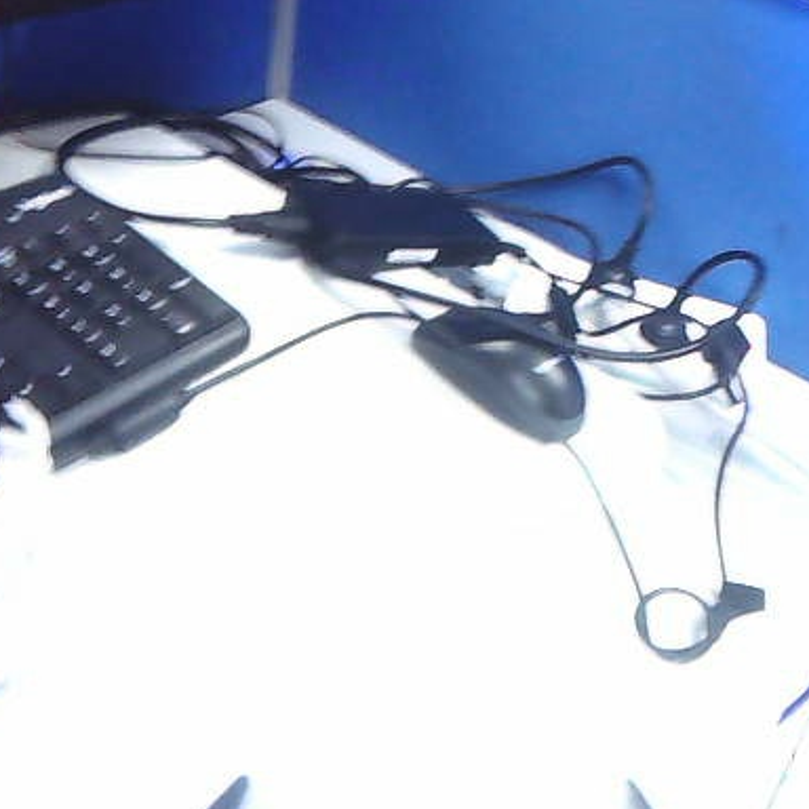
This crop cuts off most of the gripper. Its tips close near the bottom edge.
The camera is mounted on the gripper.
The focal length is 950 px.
Operator: What is the distance that the fingertips are from the black mouse at (504,369) in inches?
Robot: 16.0 inches
